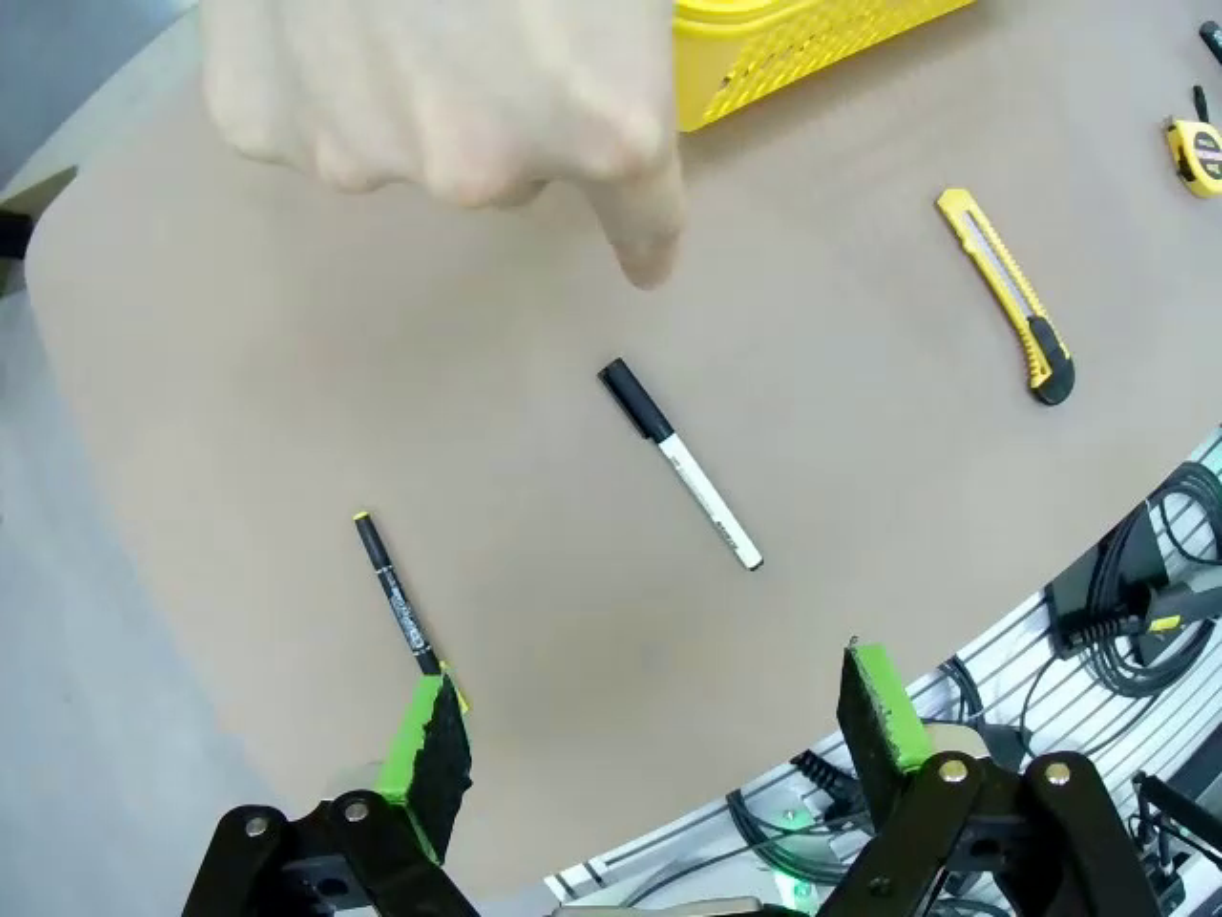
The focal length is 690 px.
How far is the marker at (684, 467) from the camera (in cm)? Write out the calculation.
Actual span ≈ 13.6 cm
Edges: (608, 365), (757, 566)
Span in pixels = sqrt((757 - 608)^2 + (566 - 365)^2) = 250 px
Distance from the camera = focal length * actual span / span in pixels = 690 * 13.6 / 250 = 37.5 cm
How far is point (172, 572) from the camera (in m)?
0.387
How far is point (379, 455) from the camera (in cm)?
37.7
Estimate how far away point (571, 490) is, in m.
0.376
